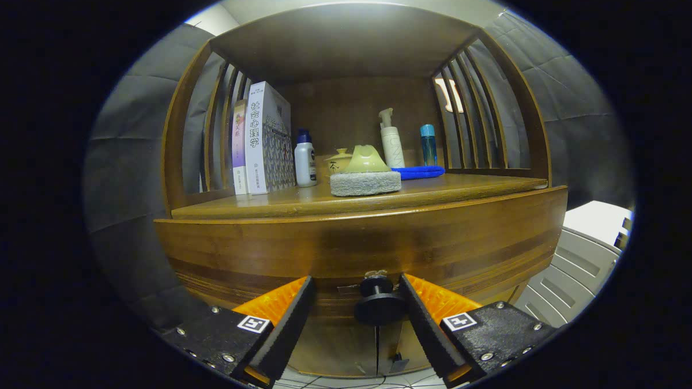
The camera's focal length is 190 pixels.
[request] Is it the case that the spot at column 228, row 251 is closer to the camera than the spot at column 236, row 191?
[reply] Yep.
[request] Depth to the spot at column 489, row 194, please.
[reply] Looks like 15.7cm.
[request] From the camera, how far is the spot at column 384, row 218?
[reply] That's 14.0cm.
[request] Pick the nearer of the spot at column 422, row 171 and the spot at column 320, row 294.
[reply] The nearer one is the spot at column 320, row 294.
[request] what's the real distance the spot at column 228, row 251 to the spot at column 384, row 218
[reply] Straight line: 15.0cm.
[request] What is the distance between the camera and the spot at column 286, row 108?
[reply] Approximately 41.4cm.
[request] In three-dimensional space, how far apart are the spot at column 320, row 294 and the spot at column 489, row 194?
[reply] Around 20.5cm.
